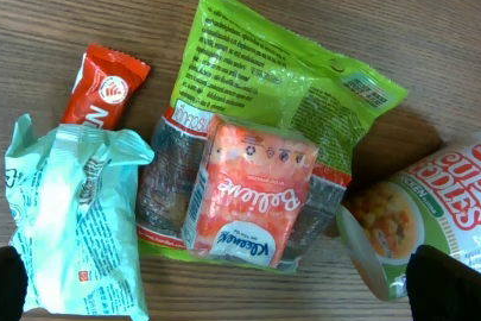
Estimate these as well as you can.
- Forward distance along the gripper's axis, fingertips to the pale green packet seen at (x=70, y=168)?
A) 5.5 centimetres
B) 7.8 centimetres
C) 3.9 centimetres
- B
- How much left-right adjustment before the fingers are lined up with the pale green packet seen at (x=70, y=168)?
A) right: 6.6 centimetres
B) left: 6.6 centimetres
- B
